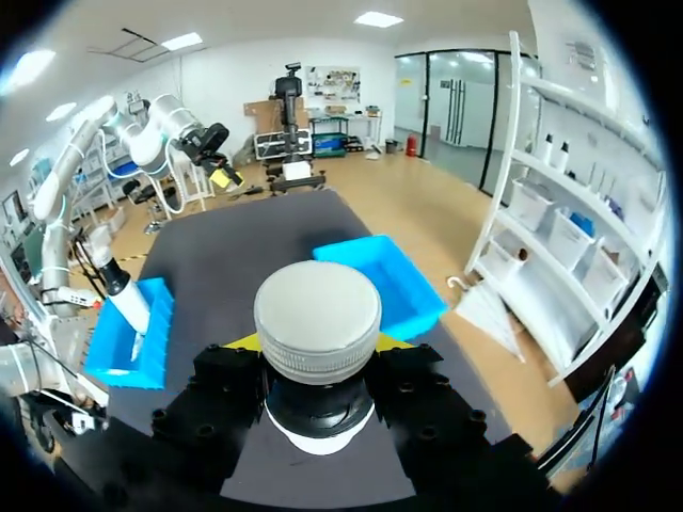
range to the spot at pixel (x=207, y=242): 0.60 m
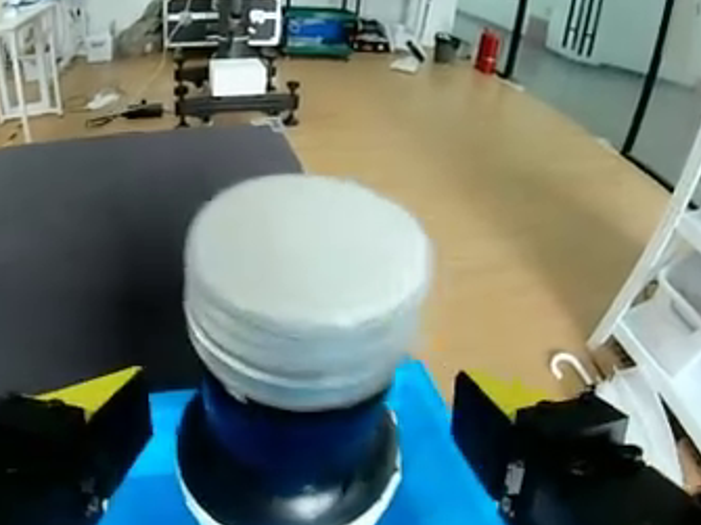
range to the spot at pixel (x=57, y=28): 2.57 m
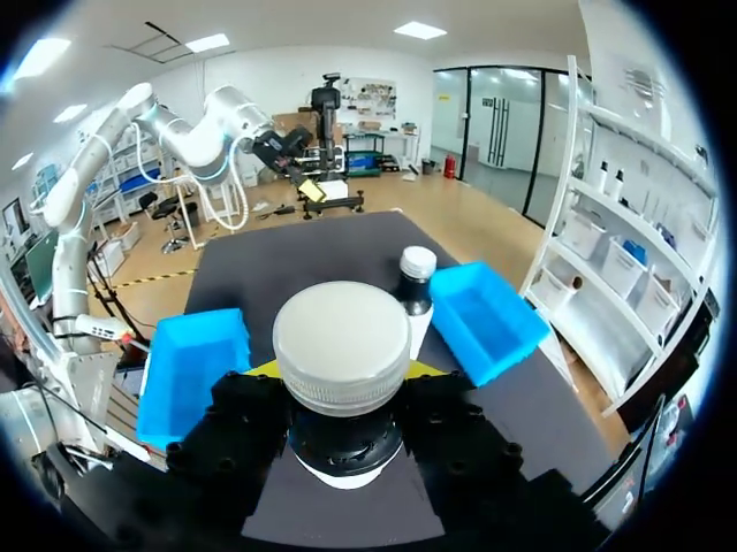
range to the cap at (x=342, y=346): 0.07 m
